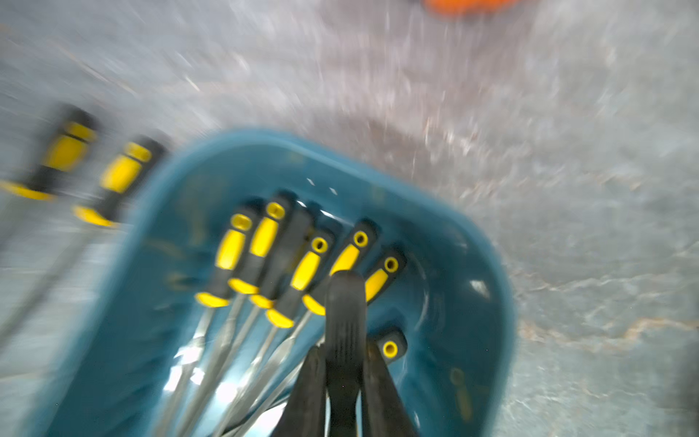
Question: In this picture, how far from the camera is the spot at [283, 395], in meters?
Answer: around 0.149 meters

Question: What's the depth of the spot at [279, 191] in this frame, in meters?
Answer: around 0.154 meters

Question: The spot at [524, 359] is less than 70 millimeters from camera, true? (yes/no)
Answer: no

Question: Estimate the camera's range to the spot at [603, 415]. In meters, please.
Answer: around 0.160 meters

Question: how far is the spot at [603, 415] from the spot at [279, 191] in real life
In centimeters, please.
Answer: around 25.2 centimeters

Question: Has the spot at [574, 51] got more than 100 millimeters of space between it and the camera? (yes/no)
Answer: yes

